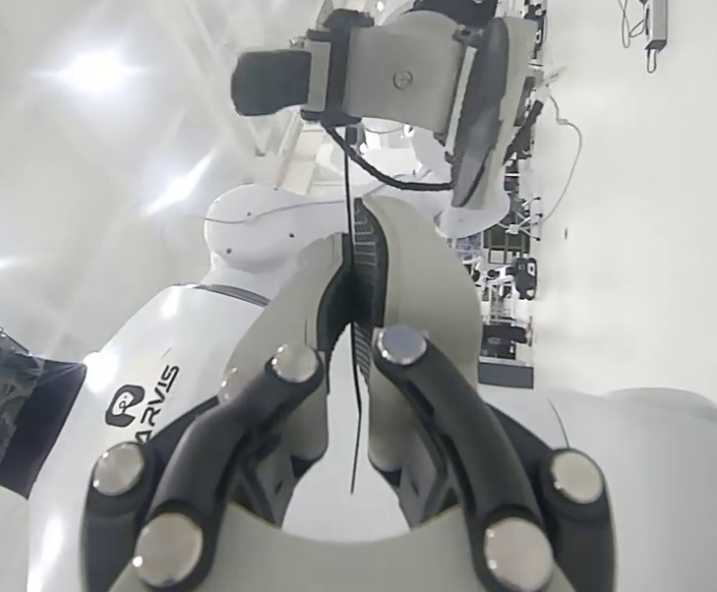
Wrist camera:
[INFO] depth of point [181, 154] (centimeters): 462
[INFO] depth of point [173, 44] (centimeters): 418
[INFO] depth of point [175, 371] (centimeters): 38
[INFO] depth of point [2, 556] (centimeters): 388
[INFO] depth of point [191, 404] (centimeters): 37
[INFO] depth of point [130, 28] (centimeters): 377
